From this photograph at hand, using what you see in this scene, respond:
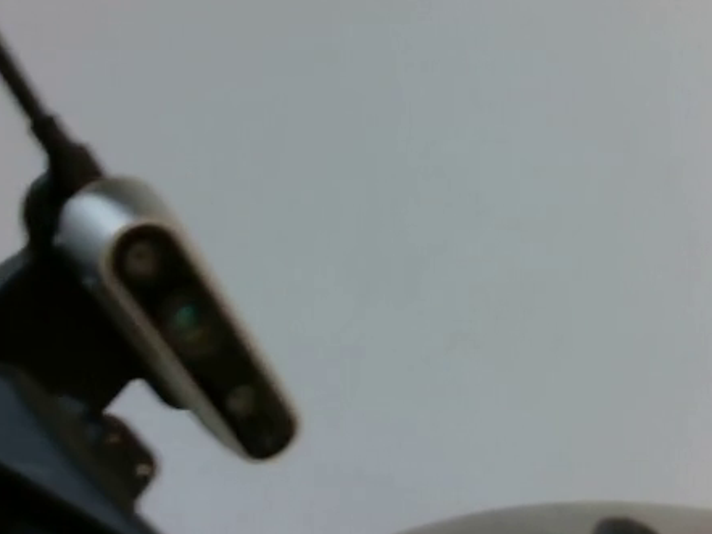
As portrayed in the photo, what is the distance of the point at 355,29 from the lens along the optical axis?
1.875 ft

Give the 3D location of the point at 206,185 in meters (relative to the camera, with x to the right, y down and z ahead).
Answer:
(-0.089, -0.049, 0.599)

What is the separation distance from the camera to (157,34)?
606 millimetres

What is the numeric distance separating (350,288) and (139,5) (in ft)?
0.697

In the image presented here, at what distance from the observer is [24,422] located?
148 mm

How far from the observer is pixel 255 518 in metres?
0.587

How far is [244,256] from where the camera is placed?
59.2cm

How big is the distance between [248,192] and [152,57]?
0.101 m

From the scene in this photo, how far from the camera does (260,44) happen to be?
23.15 inches

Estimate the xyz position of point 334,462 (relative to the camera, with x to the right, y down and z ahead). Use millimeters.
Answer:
(-13, 116, 576)

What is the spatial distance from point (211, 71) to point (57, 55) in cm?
10.1

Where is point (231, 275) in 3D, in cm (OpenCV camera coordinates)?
(-7.5, 0.6, 59.3)

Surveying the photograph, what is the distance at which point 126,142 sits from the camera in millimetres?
613

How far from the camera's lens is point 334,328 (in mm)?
579

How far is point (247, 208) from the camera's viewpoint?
592mm
